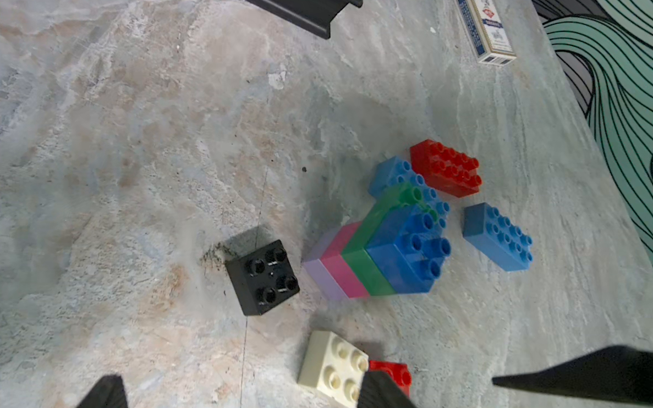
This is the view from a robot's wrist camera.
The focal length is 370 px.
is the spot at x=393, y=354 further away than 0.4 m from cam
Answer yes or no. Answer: No
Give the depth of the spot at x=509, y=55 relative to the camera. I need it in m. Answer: Approximately 0.503 m
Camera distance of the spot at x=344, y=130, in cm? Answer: Approximately 31.3 cm
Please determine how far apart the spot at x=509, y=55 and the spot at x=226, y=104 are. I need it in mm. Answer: Approximately 398 mm
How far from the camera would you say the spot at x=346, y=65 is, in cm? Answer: Approximately 33.7 cm
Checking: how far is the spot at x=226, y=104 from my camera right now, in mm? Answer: Approximately 246 mm
